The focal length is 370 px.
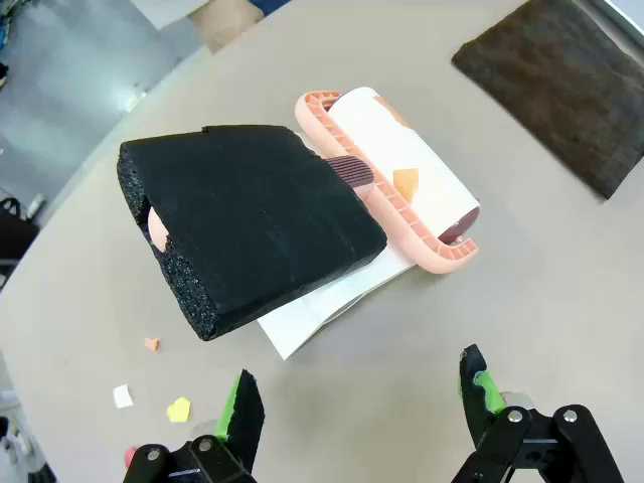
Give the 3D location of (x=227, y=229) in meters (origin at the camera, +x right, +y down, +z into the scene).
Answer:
(-0.030, -0.005, 0.114)

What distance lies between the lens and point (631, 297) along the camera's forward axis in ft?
0.655

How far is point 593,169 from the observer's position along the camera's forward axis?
21.2 cm

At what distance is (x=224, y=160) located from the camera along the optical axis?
130mm

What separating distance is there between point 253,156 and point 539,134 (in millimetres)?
217

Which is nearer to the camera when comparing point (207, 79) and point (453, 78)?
point (453, 78)

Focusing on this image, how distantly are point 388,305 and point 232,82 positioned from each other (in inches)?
8.91

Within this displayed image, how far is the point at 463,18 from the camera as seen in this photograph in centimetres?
26.3

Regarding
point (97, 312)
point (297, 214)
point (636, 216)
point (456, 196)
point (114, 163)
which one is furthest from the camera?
point (114, 163)

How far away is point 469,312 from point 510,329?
0.032 meters

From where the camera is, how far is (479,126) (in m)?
0.244

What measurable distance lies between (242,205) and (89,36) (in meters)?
1.162

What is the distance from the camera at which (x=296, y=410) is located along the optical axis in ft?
0.766

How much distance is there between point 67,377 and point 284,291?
0.300m

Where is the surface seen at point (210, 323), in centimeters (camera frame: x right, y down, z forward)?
(-3.2, 2.2, 10.0)

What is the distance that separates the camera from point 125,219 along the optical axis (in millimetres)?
286

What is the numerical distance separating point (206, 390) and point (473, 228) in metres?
0.222

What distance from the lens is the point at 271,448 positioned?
23.1 centimetres

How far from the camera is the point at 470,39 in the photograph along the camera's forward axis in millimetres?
258

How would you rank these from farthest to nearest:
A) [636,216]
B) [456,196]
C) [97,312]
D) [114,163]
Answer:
[114,163] → [97,312] → [636,216] → [456,196]

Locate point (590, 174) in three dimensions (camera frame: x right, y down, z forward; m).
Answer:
(0.198, -0.053, 0.214)

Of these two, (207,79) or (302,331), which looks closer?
(302,331)

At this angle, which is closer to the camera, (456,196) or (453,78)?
(456,196)
